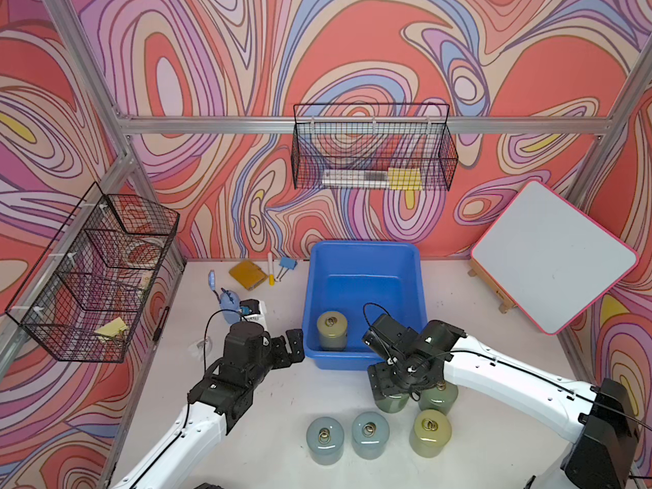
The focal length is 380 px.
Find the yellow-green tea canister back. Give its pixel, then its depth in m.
(431, 431), 0.786 m
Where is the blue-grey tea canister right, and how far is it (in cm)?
(370, 429), 78.2 cm
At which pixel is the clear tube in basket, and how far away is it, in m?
(375, 177), 0.826 m
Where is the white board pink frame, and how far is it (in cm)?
(554, 267), 97.3 cm
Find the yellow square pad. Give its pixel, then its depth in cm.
(247, 273), 117.8 cm
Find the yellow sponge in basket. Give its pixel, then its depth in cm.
(115, 326), 72.8 cm
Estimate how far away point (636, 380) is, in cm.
85.8
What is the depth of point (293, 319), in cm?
107.2
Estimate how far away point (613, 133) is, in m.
0.91
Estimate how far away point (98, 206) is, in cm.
80.6
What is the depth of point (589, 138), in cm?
94.5
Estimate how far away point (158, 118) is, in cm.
90.1
